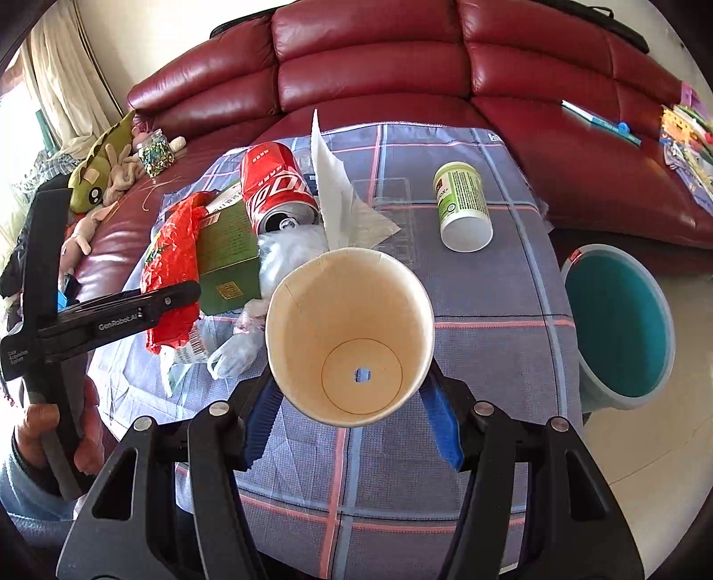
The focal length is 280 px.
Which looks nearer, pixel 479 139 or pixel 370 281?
pixel 370 281

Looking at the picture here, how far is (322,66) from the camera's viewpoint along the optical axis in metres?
0.747

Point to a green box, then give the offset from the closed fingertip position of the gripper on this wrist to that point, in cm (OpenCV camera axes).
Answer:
(227,254), offset (-11.0, -6.5, 9.2)

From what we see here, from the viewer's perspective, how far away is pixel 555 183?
41.0cm

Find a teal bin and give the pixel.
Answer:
[620, 326]

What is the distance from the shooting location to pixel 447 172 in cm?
25.1

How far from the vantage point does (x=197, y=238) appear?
0.239 meters

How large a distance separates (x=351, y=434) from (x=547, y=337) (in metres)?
0.175

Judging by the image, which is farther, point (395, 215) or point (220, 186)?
point (220, 186)

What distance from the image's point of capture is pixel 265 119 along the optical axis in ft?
2.806

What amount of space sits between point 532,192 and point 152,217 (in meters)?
0.824

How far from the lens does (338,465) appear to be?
0.166 metres

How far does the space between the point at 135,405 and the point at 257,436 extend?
272 millimetres

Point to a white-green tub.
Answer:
[464, 210]

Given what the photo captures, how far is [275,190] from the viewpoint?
0.654ft

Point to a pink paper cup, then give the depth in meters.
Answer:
(350,330), 0.134 meters

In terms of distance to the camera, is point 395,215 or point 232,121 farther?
point 232,121

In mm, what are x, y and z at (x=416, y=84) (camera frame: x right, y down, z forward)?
(217, -690, 728)

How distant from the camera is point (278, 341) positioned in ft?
0.359

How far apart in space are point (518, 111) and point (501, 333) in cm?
78.8

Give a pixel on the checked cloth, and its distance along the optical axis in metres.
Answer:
(490, 335), 0.199 metres

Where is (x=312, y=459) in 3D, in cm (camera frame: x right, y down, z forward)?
(-2.9, 12.5, 17.1)
